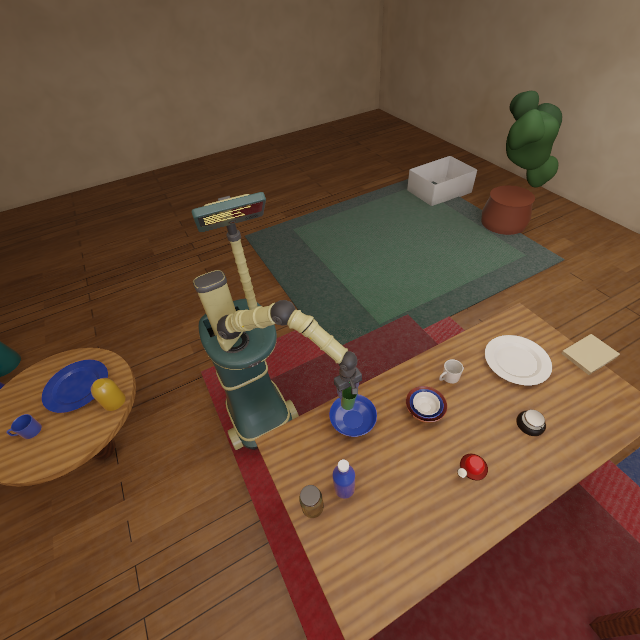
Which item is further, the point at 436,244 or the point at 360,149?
the point at 360,149

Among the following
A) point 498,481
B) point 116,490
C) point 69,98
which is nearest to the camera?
point 498,481

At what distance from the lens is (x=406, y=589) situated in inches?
52.56

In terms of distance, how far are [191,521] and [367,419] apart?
1294mm

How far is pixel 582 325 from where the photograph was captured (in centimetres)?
303.7

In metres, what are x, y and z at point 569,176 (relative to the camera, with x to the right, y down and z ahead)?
(2.755, -1.585, 4.171)

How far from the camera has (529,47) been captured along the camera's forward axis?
4.014m

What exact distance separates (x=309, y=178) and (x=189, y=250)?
6.373ft

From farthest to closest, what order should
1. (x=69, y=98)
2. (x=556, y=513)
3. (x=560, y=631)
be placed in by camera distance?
(x=69, y=98) > (x=556, y=513) > (x=560, y=631)

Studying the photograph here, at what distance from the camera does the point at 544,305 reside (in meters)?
3.210

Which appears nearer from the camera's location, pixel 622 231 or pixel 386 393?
pixel 386 393

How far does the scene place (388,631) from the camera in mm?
1811

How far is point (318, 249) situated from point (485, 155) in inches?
113.77

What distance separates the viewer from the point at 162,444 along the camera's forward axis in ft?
8.413

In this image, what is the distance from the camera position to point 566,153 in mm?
4103

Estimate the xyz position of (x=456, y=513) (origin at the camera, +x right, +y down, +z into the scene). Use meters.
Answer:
(0.539, 0.764, 1.491)

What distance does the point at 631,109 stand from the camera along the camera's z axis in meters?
3.446

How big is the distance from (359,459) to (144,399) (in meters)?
1.882

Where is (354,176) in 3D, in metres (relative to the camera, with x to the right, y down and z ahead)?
(0.455, -1.891, 4.978)

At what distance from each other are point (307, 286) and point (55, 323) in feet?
7.599

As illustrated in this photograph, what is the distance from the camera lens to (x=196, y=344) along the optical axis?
3.157 metres

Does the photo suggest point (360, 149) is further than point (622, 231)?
Yes

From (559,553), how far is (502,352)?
1.093 meters
